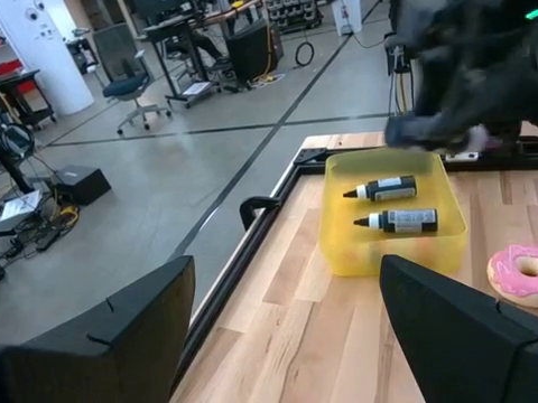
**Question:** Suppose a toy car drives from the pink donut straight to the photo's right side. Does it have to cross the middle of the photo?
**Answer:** No

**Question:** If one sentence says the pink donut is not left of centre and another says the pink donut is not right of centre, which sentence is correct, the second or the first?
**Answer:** The first

